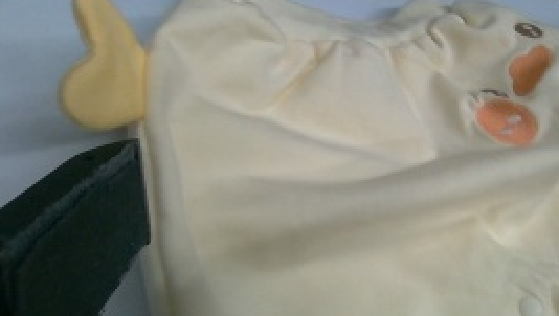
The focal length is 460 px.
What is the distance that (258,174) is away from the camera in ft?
0.59

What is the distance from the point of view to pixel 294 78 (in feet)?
0.69

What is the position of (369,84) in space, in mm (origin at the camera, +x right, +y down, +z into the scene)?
(45, -36, 220)

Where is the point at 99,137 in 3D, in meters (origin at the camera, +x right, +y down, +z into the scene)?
(-0.067, -0.008, 0.178)

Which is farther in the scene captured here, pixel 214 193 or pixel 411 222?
pixel 411 222

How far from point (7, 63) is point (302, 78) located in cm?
11.7

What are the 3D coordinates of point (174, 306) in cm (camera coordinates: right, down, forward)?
(-3.3, 4.7, 15.2)

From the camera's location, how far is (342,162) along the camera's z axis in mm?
209

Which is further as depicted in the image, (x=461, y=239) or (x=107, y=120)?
(x=461, y=239)

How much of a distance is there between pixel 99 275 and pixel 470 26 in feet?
0.82

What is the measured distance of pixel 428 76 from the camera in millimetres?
251

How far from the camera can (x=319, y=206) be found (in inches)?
6.95

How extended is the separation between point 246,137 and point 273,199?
0.03m

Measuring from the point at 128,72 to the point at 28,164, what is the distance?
48 millimetres

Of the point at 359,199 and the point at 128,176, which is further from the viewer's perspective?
the point at 359,199

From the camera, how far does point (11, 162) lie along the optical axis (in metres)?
0.16

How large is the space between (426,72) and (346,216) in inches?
4.54

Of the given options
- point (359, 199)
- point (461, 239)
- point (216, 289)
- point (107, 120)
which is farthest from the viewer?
point (461, 239)

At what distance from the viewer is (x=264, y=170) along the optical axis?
0.18 m

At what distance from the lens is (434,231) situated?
206 millimetres

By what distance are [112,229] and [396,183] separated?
138 mm

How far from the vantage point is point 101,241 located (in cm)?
7.5

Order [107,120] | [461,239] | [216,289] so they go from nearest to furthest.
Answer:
1. [107,120]
2. [216,289]
3. [461,239]
